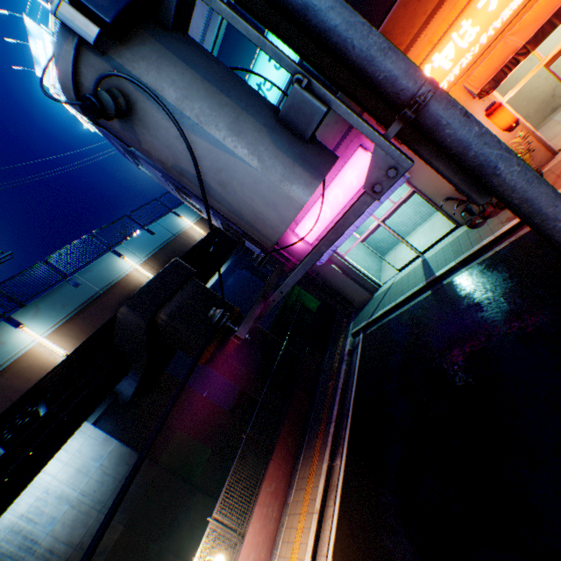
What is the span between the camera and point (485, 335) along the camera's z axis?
7.23m

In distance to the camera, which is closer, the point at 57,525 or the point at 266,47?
the point at 266,47

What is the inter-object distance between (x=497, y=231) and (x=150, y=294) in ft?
45.4

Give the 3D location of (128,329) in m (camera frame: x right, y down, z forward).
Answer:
(-7.08, 2.27, 13.06)

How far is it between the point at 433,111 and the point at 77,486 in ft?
70.8

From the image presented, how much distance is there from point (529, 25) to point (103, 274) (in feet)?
56.6

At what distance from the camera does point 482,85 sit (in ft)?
26.2

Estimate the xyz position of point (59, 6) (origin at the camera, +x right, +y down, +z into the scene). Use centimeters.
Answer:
(-110, -136, 140)

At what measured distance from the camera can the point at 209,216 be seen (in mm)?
1568

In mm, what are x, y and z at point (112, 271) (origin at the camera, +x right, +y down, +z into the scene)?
(-8172, -448, 13656)

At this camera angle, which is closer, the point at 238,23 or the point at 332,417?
the point at 238,23

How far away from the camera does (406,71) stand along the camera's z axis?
1.38 metres

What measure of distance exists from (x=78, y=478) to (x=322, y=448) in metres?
14.5

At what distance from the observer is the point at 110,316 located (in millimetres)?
12422

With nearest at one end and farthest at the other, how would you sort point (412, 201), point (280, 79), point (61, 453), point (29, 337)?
point (280, 79), point (29, 337), point (412, 201), point (61, 453)

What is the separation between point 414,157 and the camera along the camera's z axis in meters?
10.1

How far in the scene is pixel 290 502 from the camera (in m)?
9.36

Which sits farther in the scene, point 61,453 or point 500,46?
point 61,453

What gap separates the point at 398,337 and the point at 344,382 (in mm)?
2885

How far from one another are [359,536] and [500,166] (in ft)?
28.1

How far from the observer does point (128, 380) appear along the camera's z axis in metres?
16.8

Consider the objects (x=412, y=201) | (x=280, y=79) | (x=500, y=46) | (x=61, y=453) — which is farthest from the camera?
(x=61, y=453)

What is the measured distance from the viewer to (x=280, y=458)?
33.8 feet
